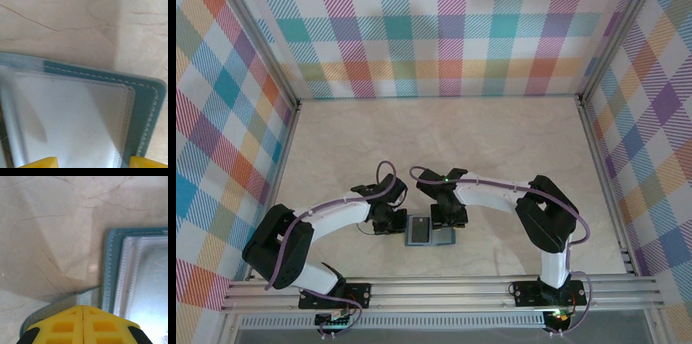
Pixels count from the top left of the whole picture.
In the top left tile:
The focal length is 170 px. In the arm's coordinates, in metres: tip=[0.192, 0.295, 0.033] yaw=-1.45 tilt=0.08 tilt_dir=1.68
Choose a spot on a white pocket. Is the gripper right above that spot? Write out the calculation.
White pocket: at (76, 123)
Spot straight below the gripper: (94, 146)
Error right in the picture ≈ -0.011 m
Error up in the picture ≈ 0.017 m
Picture right, in the arm's axes = (cos(yaw), sin(yaw)) = (cos(-1.45), sin(-1.45)) = (0.121, -0.993)
Picture up, in the arm's axes = (-sin(yaw), cos(yaw)) = (0.993, 0.121)
Move = error right * picture right + error up * picture up = -0.011 * (0.121, -0.993) + 0.017 * (0.993, 0.121) = (0.016, 0.013) m
Target = tip + move = (0.192, 0.295) + (0.016, 0.013) = (0.208, 0.308) m
Distance to move = sqrt(0.016^2 + 0.013^2) = 0.021 m
Lined up (within 0.02 m)? 0.021 >= 0.02, so no
